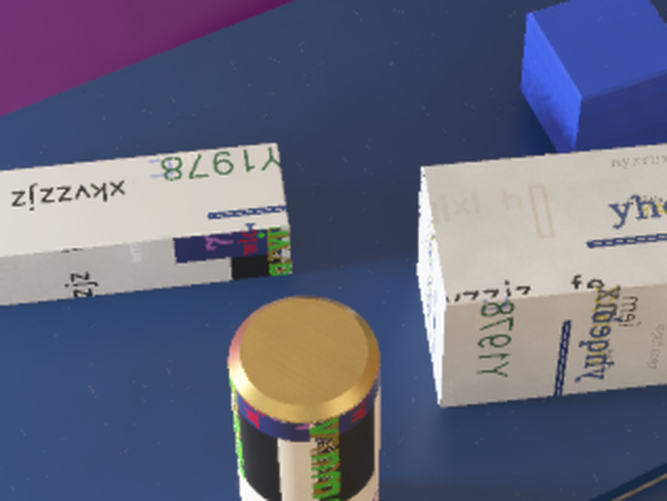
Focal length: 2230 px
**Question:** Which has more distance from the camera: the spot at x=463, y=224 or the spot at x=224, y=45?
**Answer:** spot at x=224, y=45

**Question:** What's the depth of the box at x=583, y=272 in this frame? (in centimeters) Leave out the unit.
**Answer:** 87.0

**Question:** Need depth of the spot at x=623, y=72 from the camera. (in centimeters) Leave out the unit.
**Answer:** 95.9

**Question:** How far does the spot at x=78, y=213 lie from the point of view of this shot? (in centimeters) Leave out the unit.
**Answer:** 94.0

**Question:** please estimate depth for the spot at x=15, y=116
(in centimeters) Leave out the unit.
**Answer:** 101.8

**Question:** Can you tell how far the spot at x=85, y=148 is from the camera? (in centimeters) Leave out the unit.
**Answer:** 100.7

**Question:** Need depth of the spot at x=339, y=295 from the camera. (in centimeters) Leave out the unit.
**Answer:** 95.8

